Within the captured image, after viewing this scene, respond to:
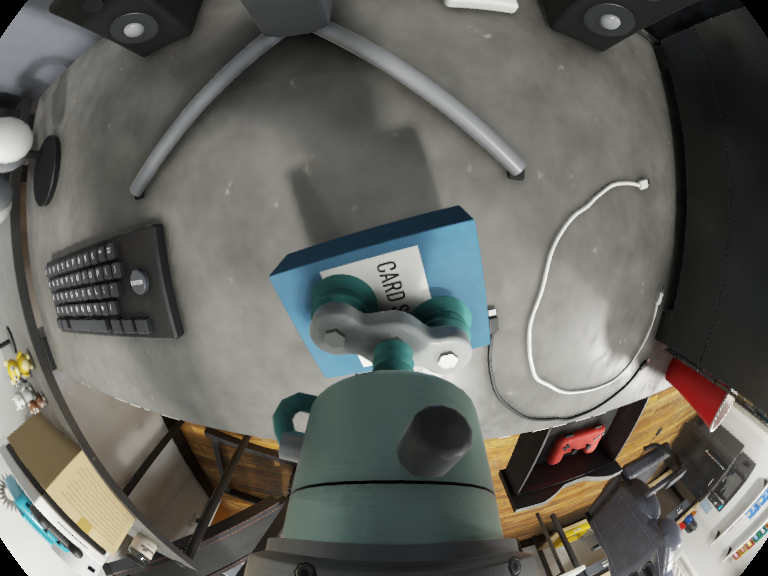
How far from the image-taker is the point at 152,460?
0.824 meters

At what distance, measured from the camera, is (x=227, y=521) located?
2.429 ft

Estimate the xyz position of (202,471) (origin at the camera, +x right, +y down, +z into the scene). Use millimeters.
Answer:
(-1214, 1227, 1275)

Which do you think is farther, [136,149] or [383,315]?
[136,149]

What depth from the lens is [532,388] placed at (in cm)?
24.1

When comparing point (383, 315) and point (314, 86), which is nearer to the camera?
point (383, 315)

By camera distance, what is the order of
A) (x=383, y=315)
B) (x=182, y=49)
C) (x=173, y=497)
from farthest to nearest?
(x=173, y=497), (x=182, y=49), (x=383, y=315)

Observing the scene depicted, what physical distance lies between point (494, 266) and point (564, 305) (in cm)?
8.7

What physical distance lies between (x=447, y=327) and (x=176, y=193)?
24.4 centimetres

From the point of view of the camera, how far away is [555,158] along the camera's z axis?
184 millimetres

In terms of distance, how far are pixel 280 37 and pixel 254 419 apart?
0.351m

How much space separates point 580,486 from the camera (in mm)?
1437

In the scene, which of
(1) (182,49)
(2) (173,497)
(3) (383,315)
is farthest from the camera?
(2) (173,497)

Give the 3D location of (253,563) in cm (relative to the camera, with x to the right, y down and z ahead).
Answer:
(-2.3, 4.9, 2.7)

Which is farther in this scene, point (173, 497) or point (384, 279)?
point (173, 497)

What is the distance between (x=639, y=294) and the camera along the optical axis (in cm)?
21.8

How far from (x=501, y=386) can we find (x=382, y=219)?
18.9 cm

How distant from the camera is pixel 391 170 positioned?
0.189m

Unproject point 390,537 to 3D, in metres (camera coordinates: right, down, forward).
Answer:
(0.001, 0.040, 0.031)

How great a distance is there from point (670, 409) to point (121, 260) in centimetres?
318.7

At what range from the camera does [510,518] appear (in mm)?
1479

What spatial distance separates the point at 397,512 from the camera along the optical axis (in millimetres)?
35

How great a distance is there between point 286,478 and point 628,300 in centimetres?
172.2
